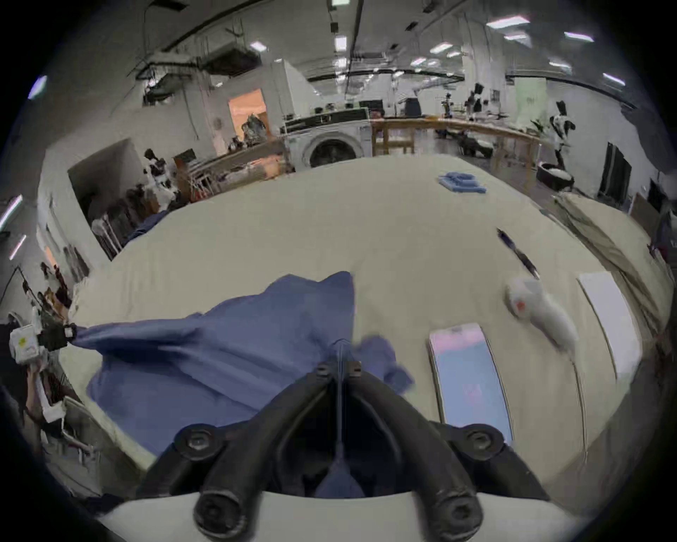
Is the spot at (224, 294) farther from the camera than the spot at (496, 283)?
a) Yes b) No
a) Yes
please estimate depth for the spot at (404, 341)
a) 14.7 cm b) 33.8 cm c) 22.3 cm
c) 22.3 cm
How far is the spot at (217, 265) to the spot at (480, 252)?
a) 26.5 cm b) 12.8 cm c) 55.0 cm
c) 55.0 cm
The spot at (480, 252) closer than the spot at (217, 265)?
a) Yes b) No
a) Yes
depth of the spot at (485, 233)
a) 15.9 cm b) 33.7 cm
b) 33.7 cm
Find the distance between the spot at (465, 419) and the camera.
a) 13.5 cm b) 5.5 cm c) 8.6 cm
a) 13.5 cm
